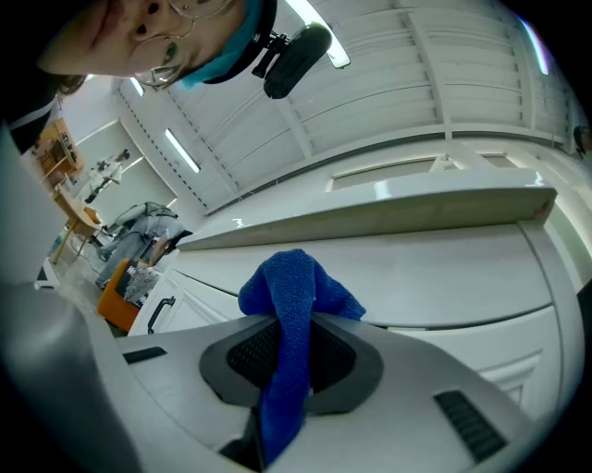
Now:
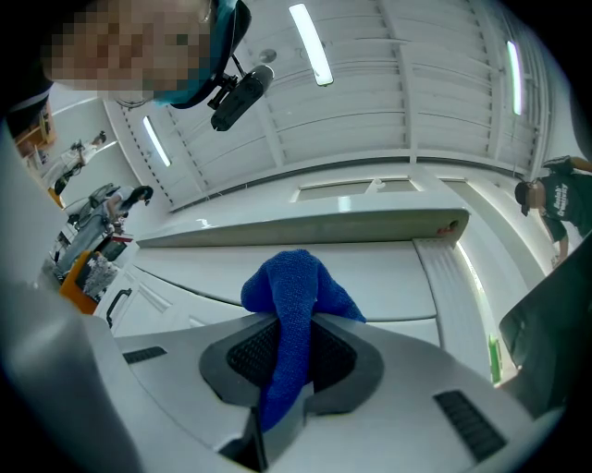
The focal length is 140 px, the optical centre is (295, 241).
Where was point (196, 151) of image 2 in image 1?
[222, 154]
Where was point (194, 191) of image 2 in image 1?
[226, 193]
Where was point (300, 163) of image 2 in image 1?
[329, 151]
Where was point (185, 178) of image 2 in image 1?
[216, 182]
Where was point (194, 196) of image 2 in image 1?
[227, 198]
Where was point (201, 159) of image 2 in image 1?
[228, 161]
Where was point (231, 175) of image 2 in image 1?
[261, 173]
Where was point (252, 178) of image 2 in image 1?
[281, 173]
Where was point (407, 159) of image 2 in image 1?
[442, 135]
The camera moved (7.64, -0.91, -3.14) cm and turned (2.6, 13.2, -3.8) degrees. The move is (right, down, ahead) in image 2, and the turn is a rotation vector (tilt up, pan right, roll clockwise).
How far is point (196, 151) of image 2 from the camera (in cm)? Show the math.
Same point in image 1: (222, 154)
Lens distortion: too large to triangulate
Depth by eye ≈ 221.2 cm
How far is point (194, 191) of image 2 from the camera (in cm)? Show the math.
Same point in image 1: (226, 193)
Lens distortion: too large to triangulate
Depth by eye ≈ 288.4 cm
